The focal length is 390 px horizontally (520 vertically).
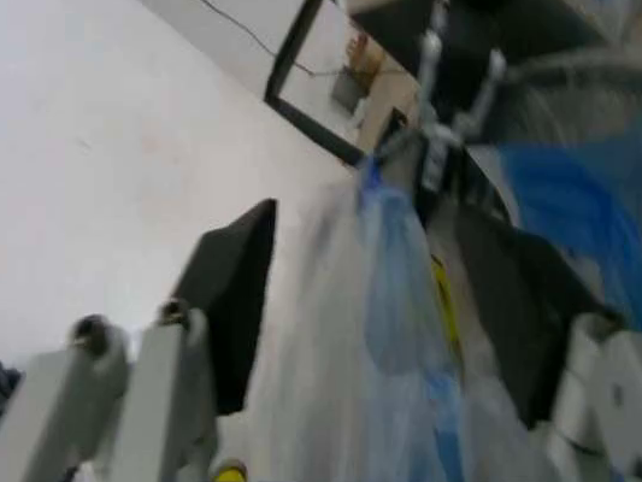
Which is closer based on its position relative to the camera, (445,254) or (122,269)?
(445,254)

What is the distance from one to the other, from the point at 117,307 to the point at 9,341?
9.9 cm

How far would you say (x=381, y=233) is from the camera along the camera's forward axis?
0.229 meters

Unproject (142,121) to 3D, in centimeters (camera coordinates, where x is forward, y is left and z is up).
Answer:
(57.6, 26.0, 13.2)

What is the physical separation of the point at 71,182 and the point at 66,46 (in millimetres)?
183

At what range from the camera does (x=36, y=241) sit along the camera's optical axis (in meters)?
0.453

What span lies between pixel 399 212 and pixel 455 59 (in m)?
0.070

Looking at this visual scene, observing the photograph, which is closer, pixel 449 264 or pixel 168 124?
pixel 449 264

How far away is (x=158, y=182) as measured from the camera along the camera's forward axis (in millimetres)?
546

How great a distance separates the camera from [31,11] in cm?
56.4

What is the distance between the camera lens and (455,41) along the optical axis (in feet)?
0.675

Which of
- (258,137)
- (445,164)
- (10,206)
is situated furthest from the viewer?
(258,137)

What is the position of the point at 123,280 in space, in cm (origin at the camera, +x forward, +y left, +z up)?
(47.6, 23.6, -3.5)

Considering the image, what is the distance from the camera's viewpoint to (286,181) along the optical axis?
64.7 centimetres

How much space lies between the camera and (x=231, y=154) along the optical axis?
0.620 metres

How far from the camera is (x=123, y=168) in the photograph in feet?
1.748

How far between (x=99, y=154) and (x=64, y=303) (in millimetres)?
162

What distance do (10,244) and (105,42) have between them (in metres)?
0.283

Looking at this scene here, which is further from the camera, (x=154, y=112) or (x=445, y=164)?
(x=154, y=112)

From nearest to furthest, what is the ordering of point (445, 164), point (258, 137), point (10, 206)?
point (445, 164) → point (10, 206) → point (258, 137)

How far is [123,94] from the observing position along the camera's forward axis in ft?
1.902

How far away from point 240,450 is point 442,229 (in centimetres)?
28.2

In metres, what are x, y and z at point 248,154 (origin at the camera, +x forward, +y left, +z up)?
(0.635, 0.116, 0.105)
